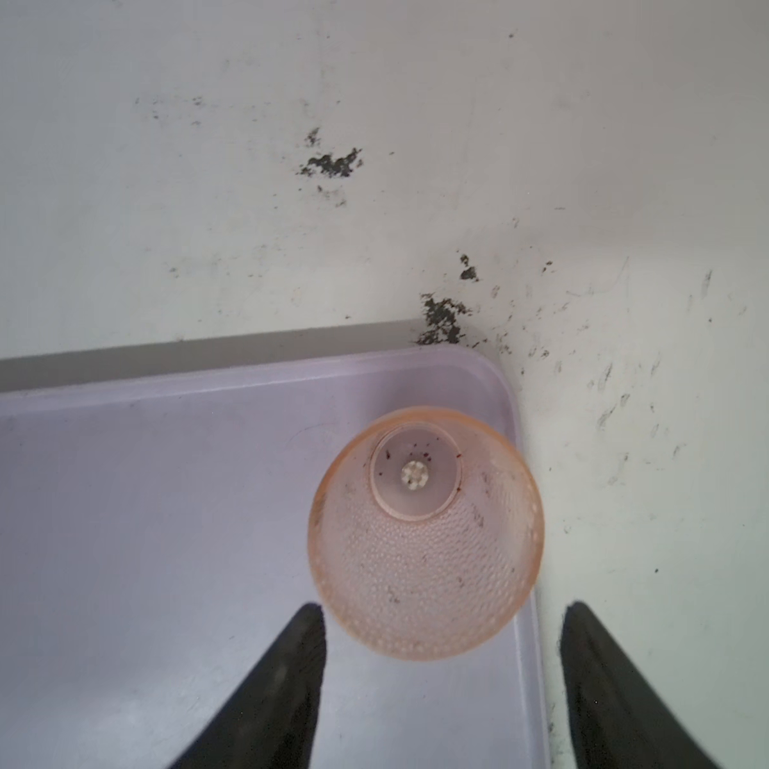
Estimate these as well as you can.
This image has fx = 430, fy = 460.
1. Verify: TCP axis passes within 2 inches of the brown dimpled translucent plastic tumbler seen at <424, 530>.
No.
2. How far should the hand move laterally to line up with the lilac tray seen at <70, 535>?
6.5 inches left.
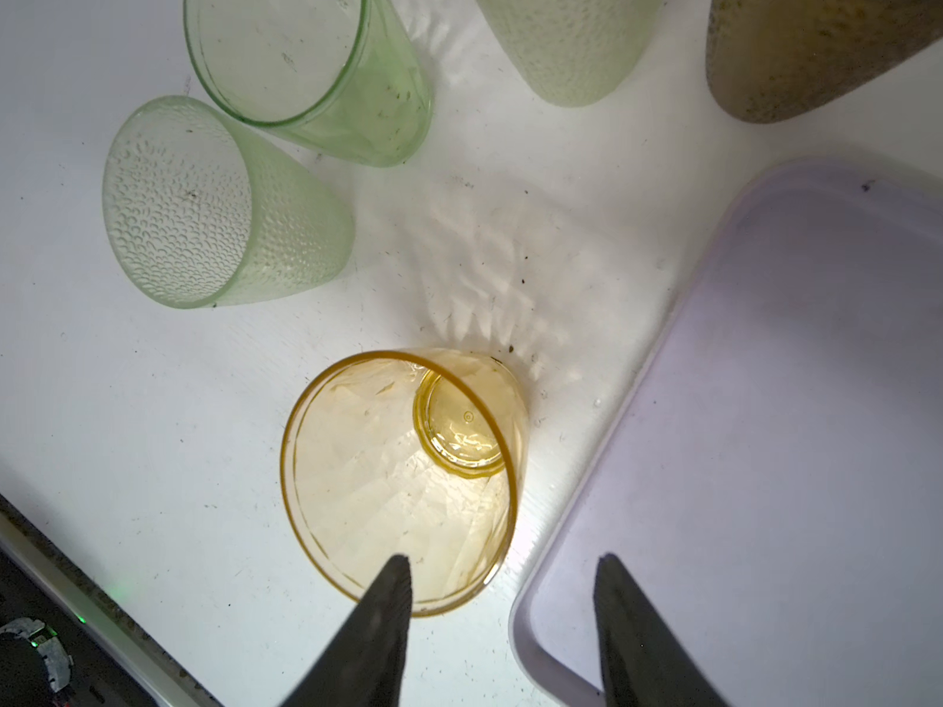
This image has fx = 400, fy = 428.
3. How far should the hand move laterally to line up with the lilac tray seen at <826, 492>?
5.8 inches right.
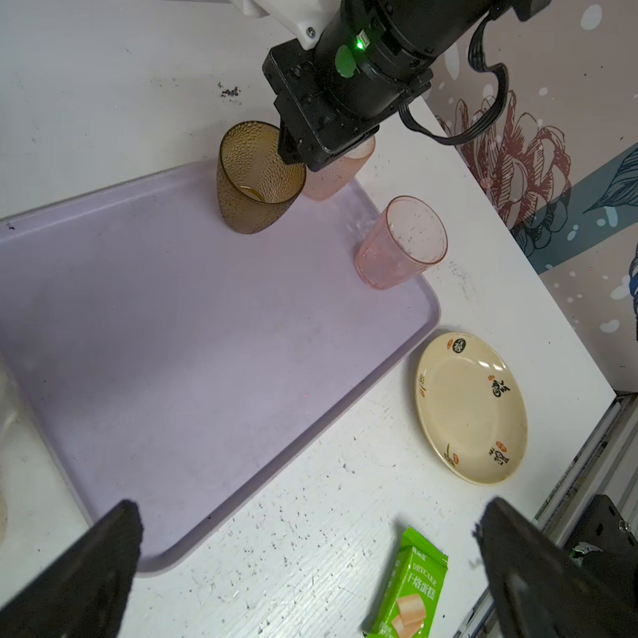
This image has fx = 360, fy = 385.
4. How far should the hand move laterally to line up with the green snack packet seen at <405, 616>?
3.1 inches right.
